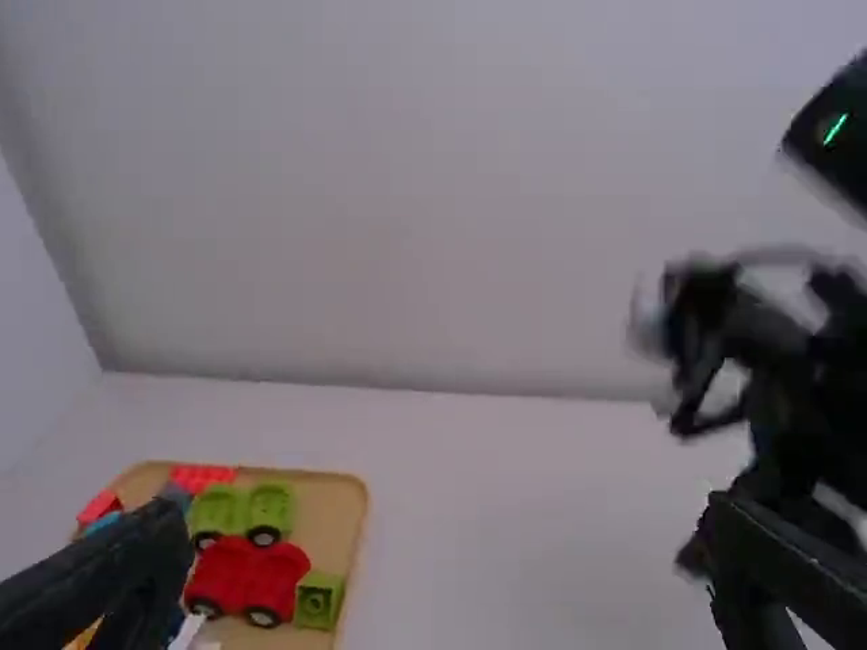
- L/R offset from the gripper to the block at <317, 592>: 10.4cm to the left
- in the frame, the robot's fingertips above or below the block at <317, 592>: above
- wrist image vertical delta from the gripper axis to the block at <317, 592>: 30.5cm down
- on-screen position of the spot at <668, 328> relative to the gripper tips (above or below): above
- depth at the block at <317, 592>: 42.5cm
